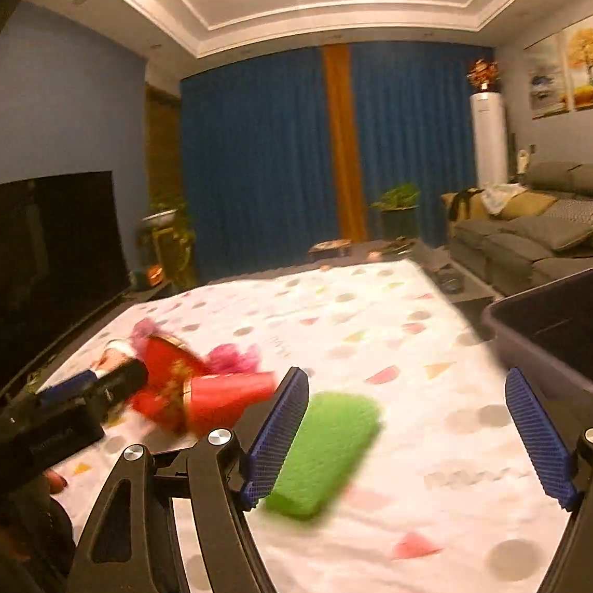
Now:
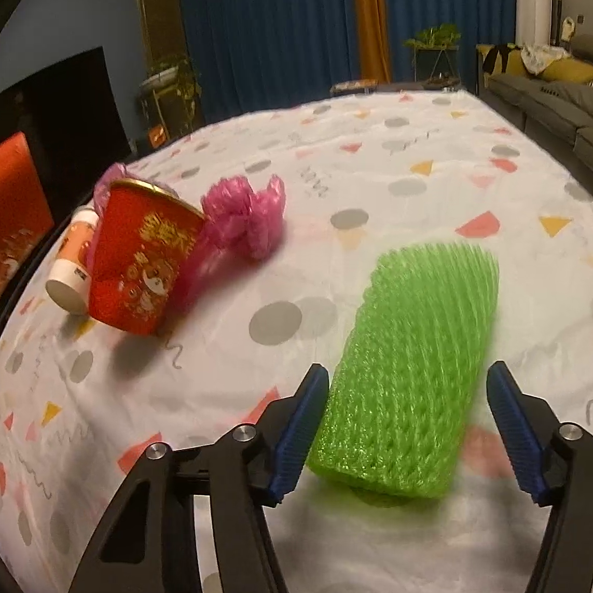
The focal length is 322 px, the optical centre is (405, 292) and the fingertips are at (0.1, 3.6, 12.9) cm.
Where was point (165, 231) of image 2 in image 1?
[185, 371]
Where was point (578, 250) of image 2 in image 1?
[450, 384]
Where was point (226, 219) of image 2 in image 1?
[222, 370]
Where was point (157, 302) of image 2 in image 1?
[179, 411]
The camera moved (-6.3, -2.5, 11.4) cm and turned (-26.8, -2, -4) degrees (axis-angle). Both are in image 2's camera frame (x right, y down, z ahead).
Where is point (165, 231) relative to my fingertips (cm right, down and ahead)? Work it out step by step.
Match in image 1: (185, 371)
Lens distortion: too large to triangulate
Estimated depth ≈ 14.3 cm
Right of the camera ≈ -13.7 cm
Down from the camera ≈ -3.5 cm
From the fingertips = (right, down, depth) − fingertips = (-13.7, -3.5, 14.3) − (0.1, 3.6, 12.9) = (-13.8, -7.1, 1.4) cm
Between the fingers? no
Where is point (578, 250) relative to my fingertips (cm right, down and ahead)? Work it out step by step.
Match in image 1: (450, 384)
Lens distortion: too large to triangulate
Estimated depth ≈ 19.4 cm
Right of the camera ≈ 11.7 cm
Down from the camera ≈ -2.9 cm
From the fingertips = (right, down, depth) − fingertips = (11.7, -2.9, 19.4) − (0.1, 3.6, 12.9) = (11.6, -6.5, 6.5) cm
Between the fingers? no
